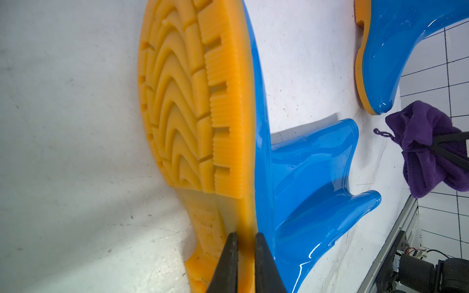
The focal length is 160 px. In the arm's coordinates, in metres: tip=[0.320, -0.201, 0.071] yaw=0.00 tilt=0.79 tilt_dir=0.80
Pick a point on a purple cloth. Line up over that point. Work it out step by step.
Purple cloth: at (421, 122)
Going straight down, the gripper lands at: (240, 239)
Gap right in the image ≈ 0.323 m
Gap up in the image ≈ 0.096 m
Image right, in the arm's axes = (cos(yaw), sin(yaw)) = (cos(0.00), sin(0.00)) = (1.000, 0.000)
Image up, in the arm's axes = (-sin(yaw), cos(yaw)) = (0.000, 1.000)
Move = gap right × image right + gap up × image up = 0.323 × (1.000, 0.000) + 0.096 × (0.000, 1.000) = (0.323, 0.096) m
Goal = tip + move = (0.320, -0.201) + (0.323, 0.096) = (0.643, -0.105) m
Length of the move = √(0.323² + 0.096²) = 0.337 m
Lined up to begin with (within 0.02 m)? 0.337 ≥ 0.02, so no
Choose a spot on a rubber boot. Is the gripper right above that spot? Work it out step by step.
Rubber boot: at (396, 22)
Going straight down, the gripper lands at: (240, 239)
Gap right in the image ≈ 0.307 m
Gap up in the image ≈ 0.256 m
Image right, in the arm's axes = (cos(yaw), sin(yaw)) = (cos(0.00), sin(0.00)) = (1.000, 0.000)
Image up, in the arm's axes = (-sin(yaw), cos(yaw)) = (0.000, 1.000)
Move = gap right × image right + gap up × image up = 0.307 × (1.000, 0.000) + 0.256 × (0.000, 1.000) = (0.307, 0.256) m
Goal = tip + move = (0.320, -0.201) + (0.307, 0.256) = (0.627, 0.055) m
Length of the move = √(0.307² + 0.256²) = 0.400 m
Lined up (within 0.02 m)? 0.400 ≥ 0.02, so no
